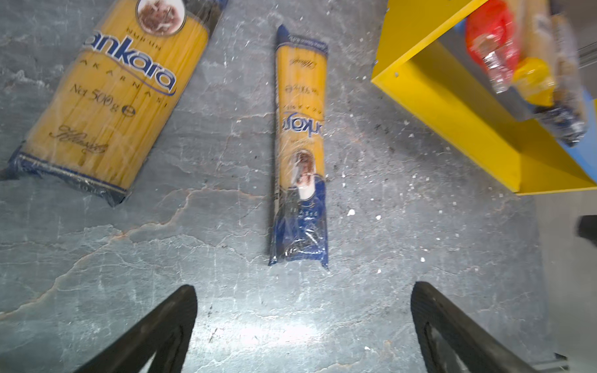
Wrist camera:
> From the viewpoint of this shot, is the surface at column 377, row 166 under 200 millimeters away?
nope
> Checking: how far is the surface at column 476, row 240 from my camera right now? [millimetres] Number only.
442
> Tell me the distance from the viewpoint to the surface at column 270, row 237. [millimetres] Number only.
264
> From this vantage point, how far off is the surface at column 208, row 279? [millimetres] Number only.
232
> From the camera, how far is the surface at column 162, row 277? [millimetres] Number only.
215
> Between the surface at column 360, row 340 and the surface at column 66, row 60, which is further from where the shot was taken?
surface at column 360, row 340
> What distance separates the surface at column 66, row 60 from the surface at column 162, row 277? [millimetres] Number only.
205
